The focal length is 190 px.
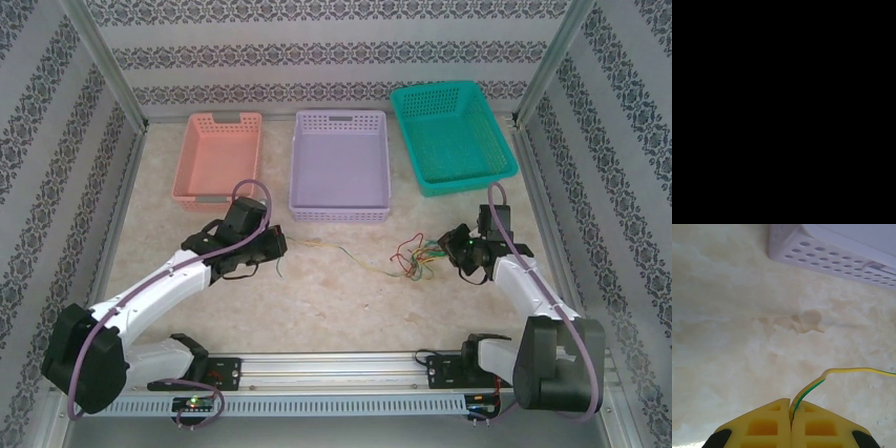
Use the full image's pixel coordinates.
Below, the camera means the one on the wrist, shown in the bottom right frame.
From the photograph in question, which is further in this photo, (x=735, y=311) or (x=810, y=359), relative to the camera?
(x=810, y=359)

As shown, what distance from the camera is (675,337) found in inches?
6.51

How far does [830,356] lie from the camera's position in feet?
0.760

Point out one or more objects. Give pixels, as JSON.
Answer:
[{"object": "yellow-green wire", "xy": [866, 370]}]

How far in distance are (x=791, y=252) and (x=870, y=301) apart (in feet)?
0.473

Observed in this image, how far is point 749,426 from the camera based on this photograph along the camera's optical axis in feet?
0.226

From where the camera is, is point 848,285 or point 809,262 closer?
point 809,262

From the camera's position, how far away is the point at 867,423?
0.253m

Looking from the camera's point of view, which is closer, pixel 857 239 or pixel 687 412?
pixel 687 412

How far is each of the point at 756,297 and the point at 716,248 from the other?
0.186 ft

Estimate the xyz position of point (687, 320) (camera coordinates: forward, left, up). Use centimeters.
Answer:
(17.0, 8.4, 1.4)

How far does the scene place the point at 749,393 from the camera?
0.622 ft

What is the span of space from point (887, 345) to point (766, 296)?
0.190 m

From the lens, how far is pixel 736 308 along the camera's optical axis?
0.615 feet

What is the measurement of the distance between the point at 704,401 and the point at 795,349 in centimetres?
10.3

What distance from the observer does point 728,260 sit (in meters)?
0.186

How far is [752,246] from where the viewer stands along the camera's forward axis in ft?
0.642

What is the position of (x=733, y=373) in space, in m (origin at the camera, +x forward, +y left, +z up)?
(0.184, 0.048, -0.035)
